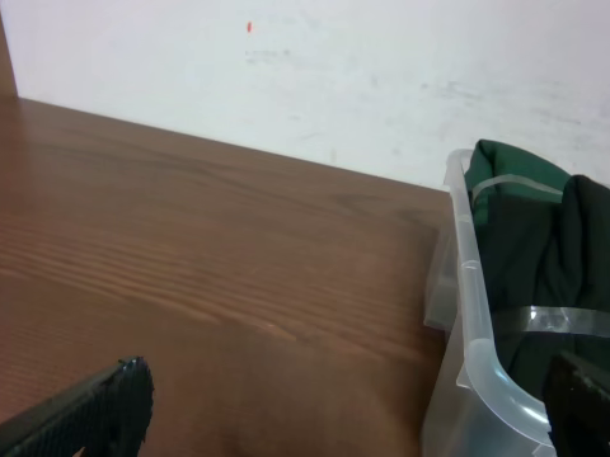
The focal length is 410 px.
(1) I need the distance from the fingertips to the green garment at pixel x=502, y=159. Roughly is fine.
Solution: 278 mm.
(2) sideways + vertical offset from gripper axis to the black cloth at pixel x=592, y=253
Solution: Right by 132 mm and down by 32 mm.
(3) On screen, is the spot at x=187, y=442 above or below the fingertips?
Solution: Below.
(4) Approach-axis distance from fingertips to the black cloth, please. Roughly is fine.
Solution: 115 mm.
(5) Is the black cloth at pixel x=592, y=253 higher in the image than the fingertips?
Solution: Yes.
